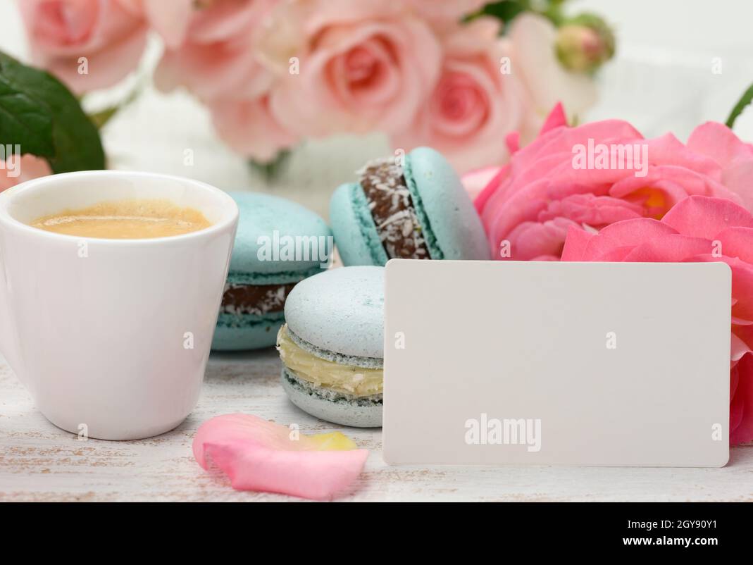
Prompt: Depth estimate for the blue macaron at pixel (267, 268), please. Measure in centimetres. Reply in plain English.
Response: I'd say 44.6 cm.

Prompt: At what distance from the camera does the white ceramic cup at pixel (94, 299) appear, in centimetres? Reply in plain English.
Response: Around 38.1 cm.

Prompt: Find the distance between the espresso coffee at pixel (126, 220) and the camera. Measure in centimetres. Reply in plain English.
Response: 41.9 cm or so.

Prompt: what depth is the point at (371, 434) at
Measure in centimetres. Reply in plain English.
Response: About 41.5 cm.

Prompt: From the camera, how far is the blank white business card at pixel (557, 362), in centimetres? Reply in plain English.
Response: Looks like 39.1 cm.

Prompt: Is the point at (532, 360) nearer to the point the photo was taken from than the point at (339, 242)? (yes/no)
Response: Yes

